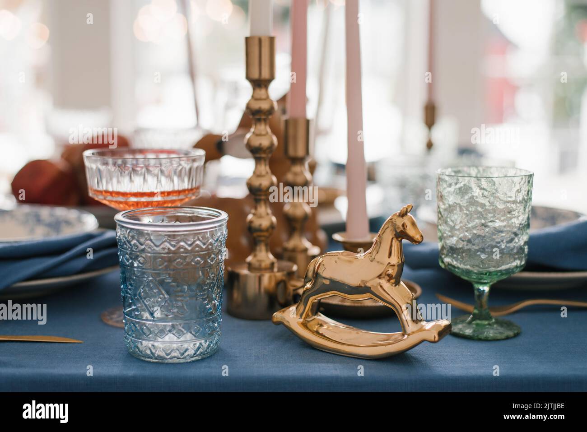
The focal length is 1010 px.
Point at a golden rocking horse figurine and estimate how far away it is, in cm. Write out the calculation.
Position in the image: (363, 285)
Edges: (303, 340), (423, 238)
Size in pixels = sqrt((423 - 303)**2 + (340 - 238)**2) = 157 px
Actual size ~ 11.3 cm
Depth = focal length * actual size / size in pixels = 1010 * 11.3 / 157 = 72.7 cm
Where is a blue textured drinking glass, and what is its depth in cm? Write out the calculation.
Position in the image: (172, 281)
Edges: (172, 207), (172, 361)
Size in pixels = 361 - 207 = 154 px
Actual size ~ 10.8 cm
Depth = focal length * actual size / size in pixels = 1010 * 10.8 / 154 = 70.8 cm
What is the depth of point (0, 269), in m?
0.809
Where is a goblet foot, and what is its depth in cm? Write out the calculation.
Position in the image: (483, 328)
Edges: (452, 326), (521, 330)
Size in pixels = sqrt((521 - 452)**2 + (330 - 326)**2) = 69 px
Actual size ~ 5.2 cm
Depth = focal length * actual size / size in pixels = 1010 * 5.2 / 69 = 76.1 cm
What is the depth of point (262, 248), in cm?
80.8
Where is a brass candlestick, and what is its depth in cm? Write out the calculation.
Position in the image: (259, 266)
Edges: (259, 318), (262, 35)
Size in pixels = sqrt((262 - 259)**2 + (318 - 35)**2) = 283 px
Actual size ~ 22.5 cm
Depth = focal length * actual size / size in pixels = 1010 * 22.5 / 283 = 80.3 cm
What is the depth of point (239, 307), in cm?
80.2
